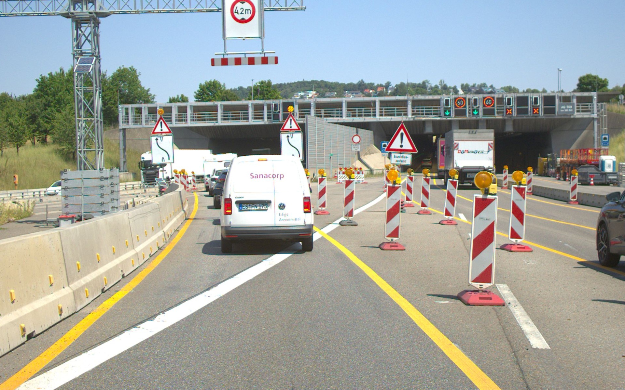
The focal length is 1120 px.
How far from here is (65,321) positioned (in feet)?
36.7

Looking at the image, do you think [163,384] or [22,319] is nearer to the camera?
[163,384]

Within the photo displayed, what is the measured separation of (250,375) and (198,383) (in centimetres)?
45

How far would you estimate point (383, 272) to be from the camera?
16878mm

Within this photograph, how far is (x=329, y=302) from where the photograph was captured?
13.1 meters

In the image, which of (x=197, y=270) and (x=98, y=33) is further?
(x=98, y=33)

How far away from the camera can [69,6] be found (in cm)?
3289

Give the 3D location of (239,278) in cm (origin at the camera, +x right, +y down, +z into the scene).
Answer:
(-101, 123, 1580)

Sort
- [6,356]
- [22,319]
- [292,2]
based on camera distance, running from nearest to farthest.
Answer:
[6,356], [22,319], [292,2]

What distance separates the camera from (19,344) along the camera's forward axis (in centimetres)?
941

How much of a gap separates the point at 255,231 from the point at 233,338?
9740mm

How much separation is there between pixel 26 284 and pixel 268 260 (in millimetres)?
9225

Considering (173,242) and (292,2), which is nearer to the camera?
(173,242)

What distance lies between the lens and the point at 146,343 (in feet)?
32.7

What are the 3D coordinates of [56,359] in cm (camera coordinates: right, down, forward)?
(-207, 137, 908)

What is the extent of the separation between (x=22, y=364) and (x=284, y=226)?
37.1 ft

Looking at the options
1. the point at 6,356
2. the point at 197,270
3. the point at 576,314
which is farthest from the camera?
the point at 197,270

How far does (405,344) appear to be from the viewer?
10014 millimetres

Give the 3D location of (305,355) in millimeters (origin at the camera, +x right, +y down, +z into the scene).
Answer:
(-44, 1374, 9359)

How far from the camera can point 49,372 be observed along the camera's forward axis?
8531 mm

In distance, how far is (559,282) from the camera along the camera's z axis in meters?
15.7

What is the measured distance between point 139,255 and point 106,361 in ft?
25.6

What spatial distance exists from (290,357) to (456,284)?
6.37m
